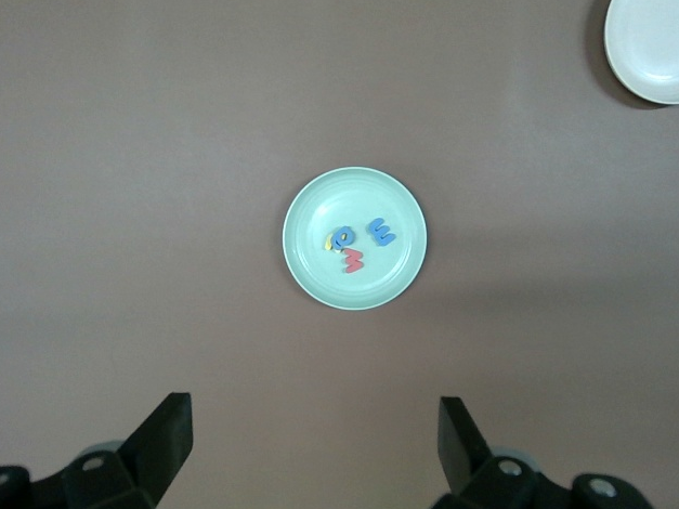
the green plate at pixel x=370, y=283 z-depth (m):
0.61
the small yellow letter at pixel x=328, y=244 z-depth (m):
0.60
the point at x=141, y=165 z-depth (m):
0.60
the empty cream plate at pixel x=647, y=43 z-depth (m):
0.56
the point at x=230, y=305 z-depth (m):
0.62
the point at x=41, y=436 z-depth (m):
0.65
